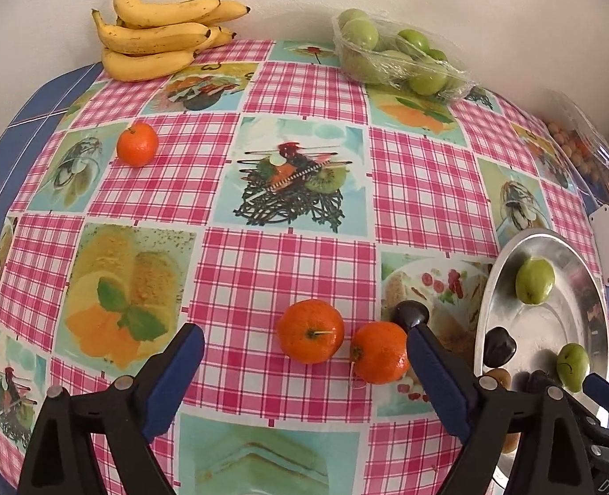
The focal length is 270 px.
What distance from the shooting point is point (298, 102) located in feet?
0.811

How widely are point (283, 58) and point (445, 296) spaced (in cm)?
33.5

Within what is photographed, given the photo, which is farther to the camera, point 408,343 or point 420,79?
point 420,79

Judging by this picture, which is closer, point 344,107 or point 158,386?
point 158,386

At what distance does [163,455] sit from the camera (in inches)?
4.69

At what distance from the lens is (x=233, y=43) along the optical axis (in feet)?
1.027

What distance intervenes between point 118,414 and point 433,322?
186mm

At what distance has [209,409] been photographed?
0.138m

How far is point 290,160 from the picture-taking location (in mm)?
217

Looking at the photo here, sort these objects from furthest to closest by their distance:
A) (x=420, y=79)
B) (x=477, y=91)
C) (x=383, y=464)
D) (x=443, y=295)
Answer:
(x=477, y=91), (x=420, y=79), (x=443, y=295), (x=383, y=464)

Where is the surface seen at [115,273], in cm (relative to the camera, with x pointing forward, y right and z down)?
(16.7, -14.2, 1.9)

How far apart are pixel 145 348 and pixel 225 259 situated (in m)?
0.083

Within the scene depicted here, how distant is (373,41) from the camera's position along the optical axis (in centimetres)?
23.1

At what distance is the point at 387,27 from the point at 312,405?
404 mm

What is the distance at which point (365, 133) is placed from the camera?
0.776ft

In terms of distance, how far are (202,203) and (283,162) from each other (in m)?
0.074

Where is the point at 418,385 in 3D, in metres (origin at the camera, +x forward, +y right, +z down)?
(0.152, 0.076, 0.091)

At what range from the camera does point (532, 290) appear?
0.157m

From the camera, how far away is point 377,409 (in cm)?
14.5

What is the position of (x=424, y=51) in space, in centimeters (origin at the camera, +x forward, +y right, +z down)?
(25.1, 15.0, -24.6)

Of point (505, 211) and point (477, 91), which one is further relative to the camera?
point (477, 91)

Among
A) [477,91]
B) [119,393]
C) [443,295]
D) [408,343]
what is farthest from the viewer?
[477,91]

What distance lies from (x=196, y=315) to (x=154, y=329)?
0.032 metres
